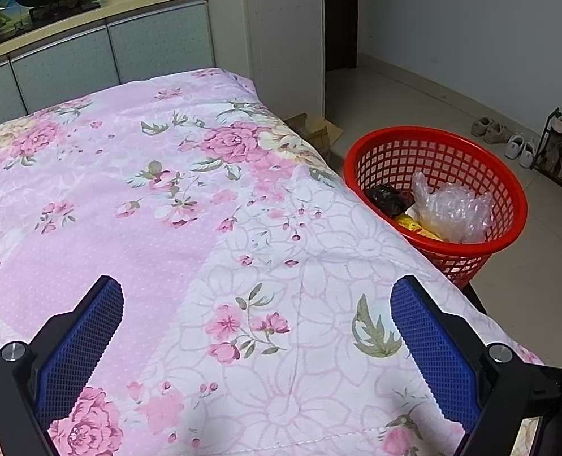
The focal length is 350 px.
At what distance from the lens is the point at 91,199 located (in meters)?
0.300

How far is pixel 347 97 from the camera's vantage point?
6.506 ft

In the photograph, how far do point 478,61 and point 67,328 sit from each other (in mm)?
2185

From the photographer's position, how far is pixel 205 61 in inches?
47.20

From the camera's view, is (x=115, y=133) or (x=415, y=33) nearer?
(x=115, y=133)

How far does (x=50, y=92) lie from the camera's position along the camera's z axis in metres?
0.929

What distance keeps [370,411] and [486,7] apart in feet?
6.768

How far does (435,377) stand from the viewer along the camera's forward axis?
8.4 cm

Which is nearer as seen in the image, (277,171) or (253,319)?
(253,319)

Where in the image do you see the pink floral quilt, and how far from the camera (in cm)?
(85,206), 29.3 cm

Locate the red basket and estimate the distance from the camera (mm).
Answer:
(475, 149), 376 mm

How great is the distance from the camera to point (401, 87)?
82.26 inches

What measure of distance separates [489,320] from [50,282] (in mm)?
325

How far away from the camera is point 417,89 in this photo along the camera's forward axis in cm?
207.2

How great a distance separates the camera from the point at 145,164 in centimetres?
33.7

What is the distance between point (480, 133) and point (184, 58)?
1.519 m

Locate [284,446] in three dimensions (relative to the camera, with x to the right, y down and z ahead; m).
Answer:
(0.004, 0.113, 0.154)

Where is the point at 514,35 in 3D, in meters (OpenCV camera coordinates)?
(1.280, -0.962, 1.337)

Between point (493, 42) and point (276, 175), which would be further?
point (493, 42)
